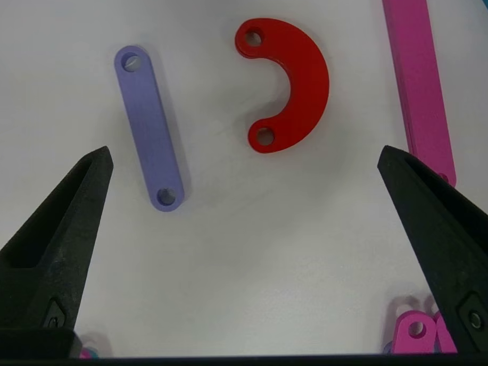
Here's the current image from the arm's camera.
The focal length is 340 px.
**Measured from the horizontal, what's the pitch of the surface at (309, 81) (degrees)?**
1

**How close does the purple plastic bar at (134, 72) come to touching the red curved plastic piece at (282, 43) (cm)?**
4

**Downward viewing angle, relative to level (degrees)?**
85

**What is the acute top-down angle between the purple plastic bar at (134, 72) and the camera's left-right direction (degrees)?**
76

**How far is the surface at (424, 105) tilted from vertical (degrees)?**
89

